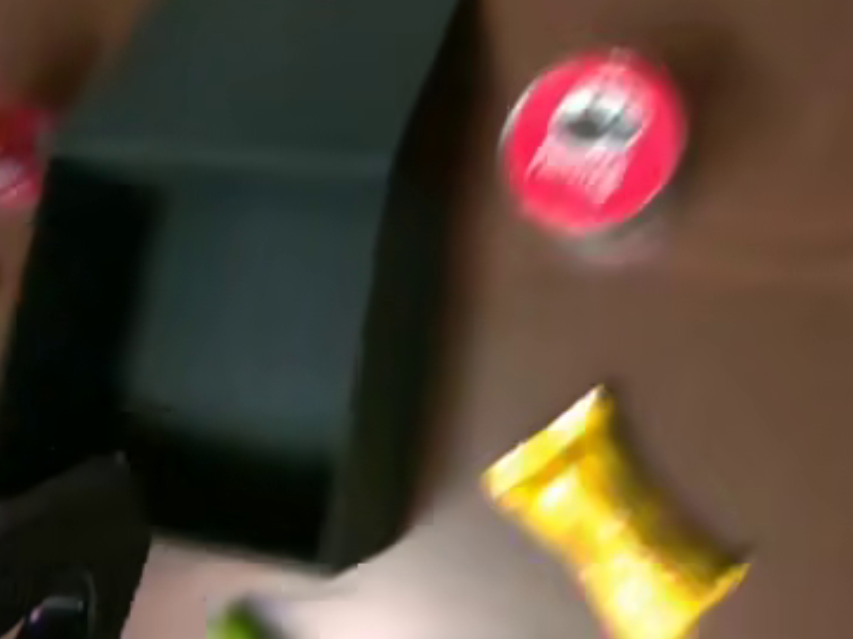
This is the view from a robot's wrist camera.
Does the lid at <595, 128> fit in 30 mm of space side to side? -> no
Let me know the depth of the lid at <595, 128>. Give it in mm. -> 314 mm
